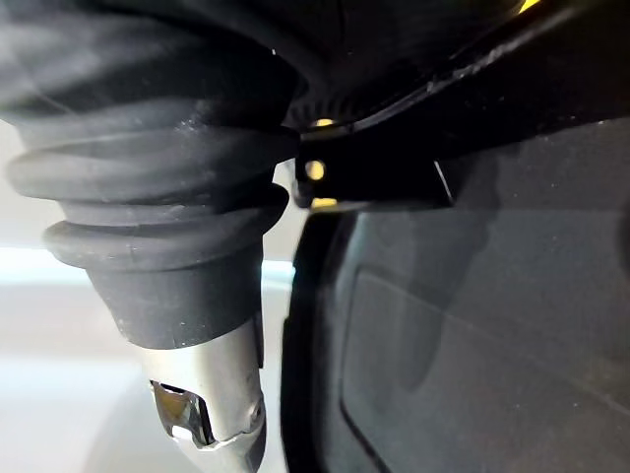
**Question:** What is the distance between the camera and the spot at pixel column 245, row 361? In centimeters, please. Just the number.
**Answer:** 8.8

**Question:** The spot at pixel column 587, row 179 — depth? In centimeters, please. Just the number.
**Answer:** 8.2

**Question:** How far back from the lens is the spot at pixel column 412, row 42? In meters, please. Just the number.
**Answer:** 0.067

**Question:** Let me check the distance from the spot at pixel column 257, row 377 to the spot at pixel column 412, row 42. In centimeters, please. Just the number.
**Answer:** 10.3

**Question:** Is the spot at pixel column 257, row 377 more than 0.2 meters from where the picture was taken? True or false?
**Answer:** false

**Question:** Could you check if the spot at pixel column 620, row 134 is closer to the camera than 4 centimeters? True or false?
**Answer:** false

